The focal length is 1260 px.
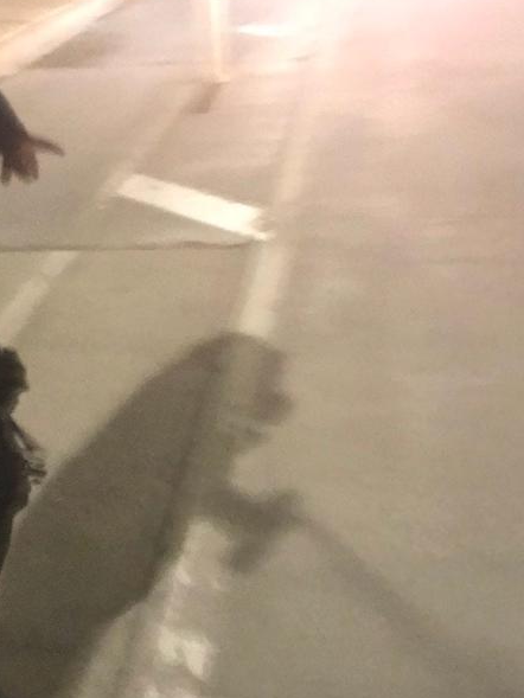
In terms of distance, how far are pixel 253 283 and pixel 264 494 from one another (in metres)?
1.82

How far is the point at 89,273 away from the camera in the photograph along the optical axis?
5.93 meters

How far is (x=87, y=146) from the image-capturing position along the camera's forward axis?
809 centimetres

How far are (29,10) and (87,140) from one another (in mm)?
5089

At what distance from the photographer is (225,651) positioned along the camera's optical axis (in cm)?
328

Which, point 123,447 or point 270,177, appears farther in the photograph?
point 270,177

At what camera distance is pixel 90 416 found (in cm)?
456

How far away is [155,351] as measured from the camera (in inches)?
199

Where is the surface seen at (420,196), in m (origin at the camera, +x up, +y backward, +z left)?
(0.81, -6.74, -0.83)

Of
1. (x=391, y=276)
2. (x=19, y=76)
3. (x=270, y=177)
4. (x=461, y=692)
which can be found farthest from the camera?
(x=19, y=76)

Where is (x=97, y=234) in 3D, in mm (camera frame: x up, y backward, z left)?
(593, -6445, 847)

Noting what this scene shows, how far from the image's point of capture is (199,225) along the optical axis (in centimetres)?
650

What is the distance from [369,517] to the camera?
387cm

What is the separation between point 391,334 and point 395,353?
0.59 ft

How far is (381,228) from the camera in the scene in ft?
20.6

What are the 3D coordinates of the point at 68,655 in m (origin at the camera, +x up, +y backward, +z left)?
(-0.81, -3.29, 0.51)

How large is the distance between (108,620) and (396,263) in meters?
2.83

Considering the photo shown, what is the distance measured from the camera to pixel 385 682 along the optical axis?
315 cm

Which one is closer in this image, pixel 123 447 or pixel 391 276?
pixel 123 447

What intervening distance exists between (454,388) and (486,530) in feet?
3.13

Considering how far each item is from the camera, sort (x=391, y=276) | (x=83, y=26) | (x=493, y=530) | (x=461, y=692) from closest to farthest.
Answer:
(x=461, y=692)
(x=493, y=530)
(x=391, y=276)
(x=83, y=26)

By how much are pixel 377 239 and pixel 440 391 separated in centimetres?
163

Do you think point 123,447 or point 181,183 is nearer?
point 123,447
